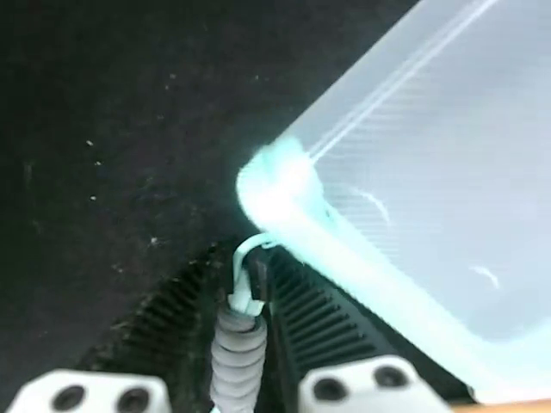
The estimated depth of pixel column 375, row 235 from the camera is 5 inches.
From where the picture was taken, the pouch near column 430, row 172 is about 4 inches away.
The depth of pixel column 519, row 316 is 5 inches.
From the viewpoint of this photo, pixel column 105, row 63 is 4 inches away.
The z-distance from the camera to pixel column 337, row 163 is 4 inches.
The pouch near column 430, row 172 and pixel column 329, row 358 sit about 2 inches from each other.
The distance between the lens and pixel column 329, row 358 is 3 inches.
Pixel column 337, row 236 appears at a camera distance of 4 inches.
